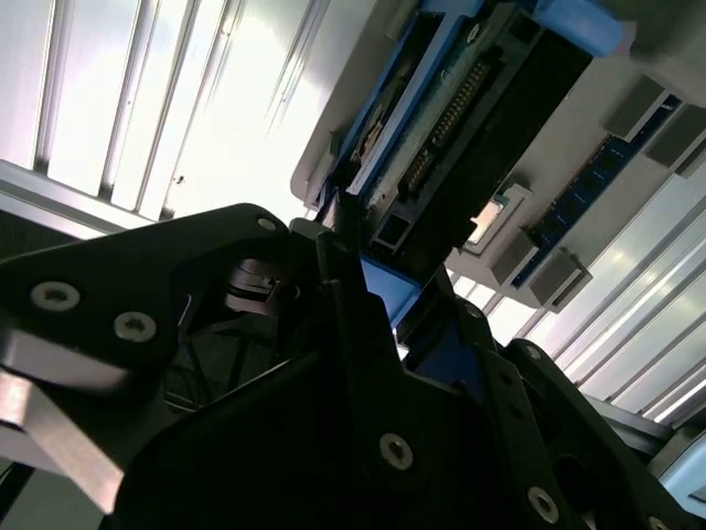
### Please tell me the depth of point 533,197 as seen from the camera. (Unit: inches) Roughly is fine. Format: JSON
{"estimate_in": 10}

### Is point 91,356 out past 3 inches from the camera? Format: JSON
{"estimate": false}

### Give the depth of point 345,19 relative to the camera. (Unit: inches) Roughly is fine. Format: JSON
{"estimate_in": 9}

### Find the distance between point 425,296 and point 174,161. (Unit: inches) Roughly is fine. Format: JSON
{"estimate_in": 8}

